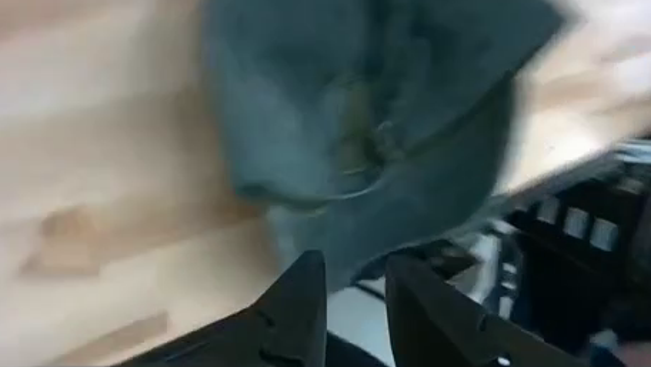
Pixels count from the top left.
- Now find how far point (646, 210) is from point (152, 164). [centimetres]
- That's roughly 62.9 centimetres.
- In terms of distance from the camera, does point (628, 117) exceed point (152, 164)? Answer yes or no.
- yes
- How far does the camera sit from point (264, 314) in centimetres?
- It's 7.3 centimetres away.
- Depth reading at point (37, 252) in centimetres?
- 20.4 centimetres from the camera.
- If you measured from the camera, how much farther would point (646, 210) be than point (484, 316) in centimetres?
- Roughly 52.5 centimetres farther from the camera.
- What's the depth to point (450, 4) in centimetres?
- Point (450, 4) sits about 26.6 centimetres away.
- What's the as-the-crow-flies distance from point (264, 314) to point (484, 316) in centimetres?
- Around 3.5 centimetres, point to point.
